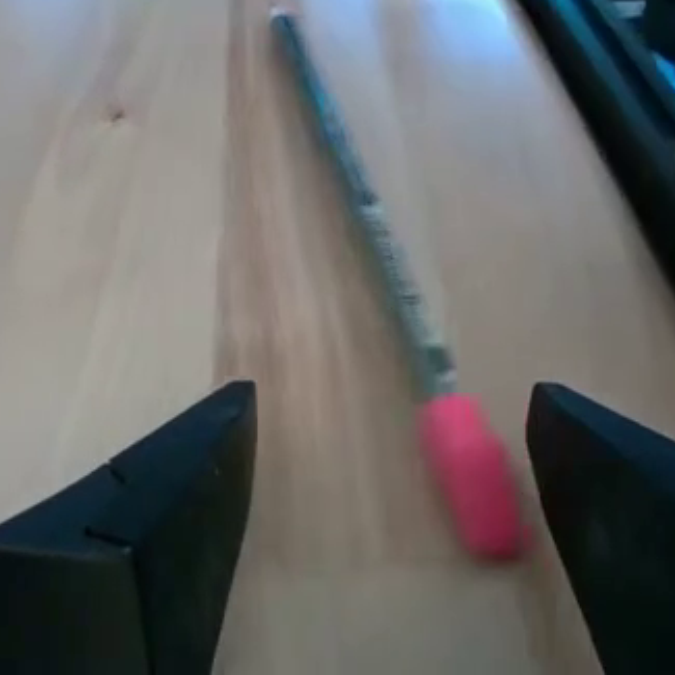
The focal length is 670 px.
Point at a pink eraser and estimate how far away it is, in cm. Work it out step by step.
Pixel: (464, 449)
Opposite edges: (441, 395), (508, 556)
Apparent span = √((508 − 441)² + (556 − 395)²) = 174 px
Physical span ≈ 2.7 cm
Distance from the camera = focal length × physical span / apparent span = 670 × 2.7 / 174 = 10.4 cm
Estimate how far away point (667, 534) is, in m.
0.07
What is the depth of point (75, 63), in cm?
20.7
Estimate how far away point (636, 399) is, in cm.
12.5
